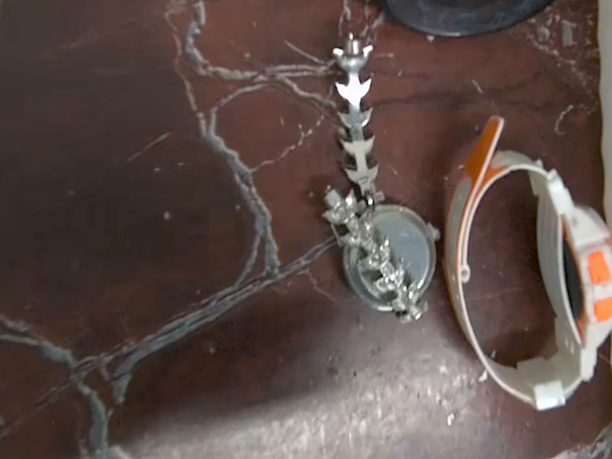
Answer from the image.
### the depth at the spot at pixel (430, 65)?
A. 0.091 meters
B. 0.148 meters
B

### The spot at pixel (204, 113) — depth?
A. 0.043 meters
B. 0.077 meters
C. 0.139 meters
C

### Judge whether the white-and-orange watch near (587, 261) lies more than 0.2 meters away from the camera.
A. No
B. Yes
A

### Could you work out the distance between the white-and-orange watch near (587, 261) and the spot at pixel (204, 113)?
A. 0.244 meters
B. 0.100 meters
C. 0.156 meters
B

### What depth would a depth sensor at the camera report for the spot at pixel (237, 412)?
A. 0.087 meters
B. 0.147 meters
B

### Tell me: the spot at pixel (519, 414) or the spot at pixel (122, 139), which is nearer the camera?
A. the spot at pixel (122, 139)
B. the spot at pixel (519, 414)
A

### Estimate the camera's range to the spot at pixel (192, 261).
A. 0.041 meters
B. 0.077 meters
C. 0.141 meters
C

